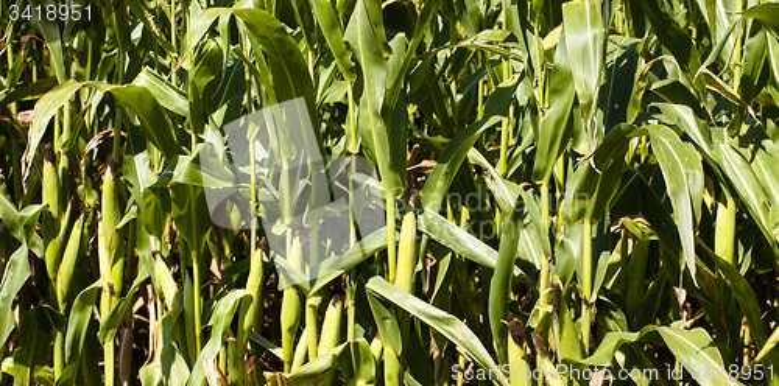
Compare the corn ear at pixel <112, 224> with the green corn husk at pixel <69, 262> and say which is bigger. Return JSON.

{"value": "corn ear"}

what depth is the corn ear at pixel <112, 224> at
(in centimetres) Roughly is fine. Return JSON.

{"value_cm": 172}

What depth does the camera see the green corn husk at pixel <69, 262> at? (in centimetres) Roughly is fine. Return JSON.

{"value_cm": 178}

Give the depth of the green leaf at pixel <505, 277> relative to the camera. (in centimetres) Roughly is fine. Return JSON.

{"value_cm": 130}

